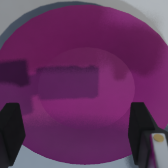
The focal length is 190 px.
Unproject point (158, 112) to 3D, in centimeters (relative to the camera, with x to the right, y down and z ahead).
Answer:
(6.6, 2.5, 16.8)

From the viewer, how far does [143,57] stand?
14.6cm

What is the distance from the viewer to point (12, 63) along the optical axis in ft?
0.483

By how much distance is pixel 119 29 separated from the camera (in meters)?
0.133

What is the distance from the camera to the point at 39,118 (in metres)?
0.181

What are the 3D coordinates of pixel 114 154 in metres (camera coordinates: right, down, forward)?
(0.030, 0.069, 0.192)

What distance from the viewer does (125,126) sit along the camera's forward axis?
18.4 centimetres

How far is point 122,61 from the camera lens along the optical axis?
0.510 feet

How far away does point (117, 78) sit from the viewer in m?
0.163

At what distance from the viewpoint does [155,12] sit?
0.458 feet

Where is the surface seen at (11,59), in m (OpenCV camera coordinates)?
(-0.053, -0.018, 0.145)

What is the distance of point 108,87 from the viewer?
6.61 inches
